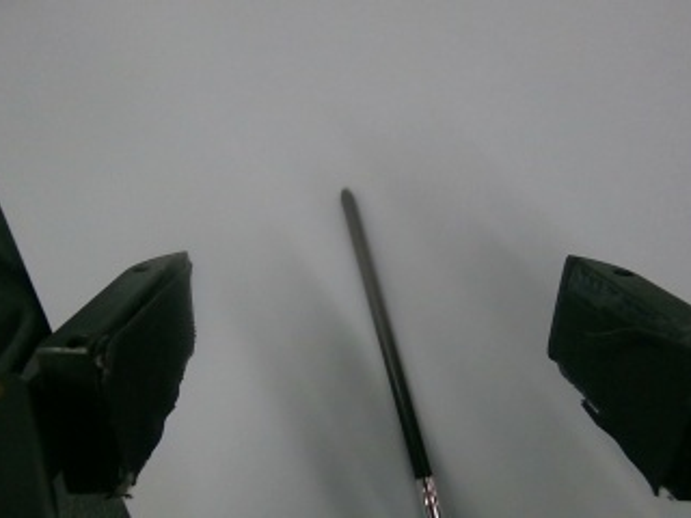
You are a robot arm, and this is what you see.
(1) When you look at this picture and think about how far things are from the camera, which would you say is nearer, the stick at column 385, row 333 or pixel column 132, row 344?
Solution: Pixel column 132, row 344.
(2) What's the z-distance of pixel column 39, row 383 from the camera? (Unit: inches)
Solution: 2.6 in.
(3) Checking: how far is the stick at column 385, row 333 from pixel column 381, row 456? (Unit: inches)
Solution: 1.7 in.
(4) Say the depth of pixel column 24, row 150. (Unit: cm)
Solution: 22.6 cm.
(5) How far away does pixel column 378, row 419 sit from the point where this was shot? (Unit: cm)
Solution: 16.3 cm.
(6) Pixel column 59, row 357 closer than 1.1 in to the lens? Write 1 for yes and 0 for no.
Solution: 0
